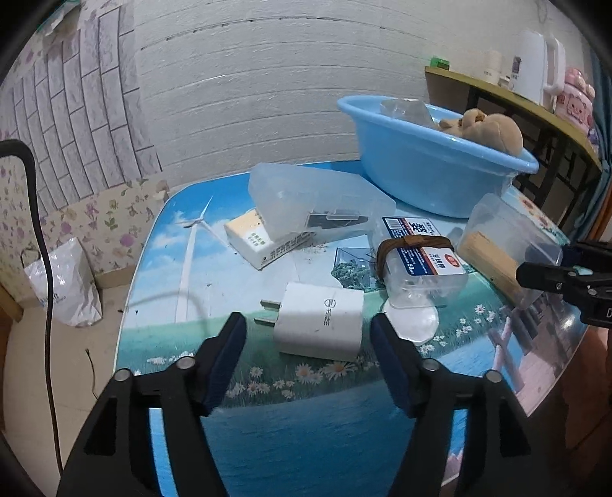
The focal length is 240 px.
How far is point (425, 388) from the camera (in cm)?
6.2
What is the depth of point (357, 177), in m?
0.210
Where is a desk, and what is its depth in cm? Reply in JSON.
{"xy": [268, 440], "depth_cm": 9.3}
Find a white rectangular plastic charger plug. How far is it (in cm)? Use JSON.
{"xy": [319, 322], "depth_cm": 11.6}
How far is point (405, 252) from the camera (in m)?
0.141
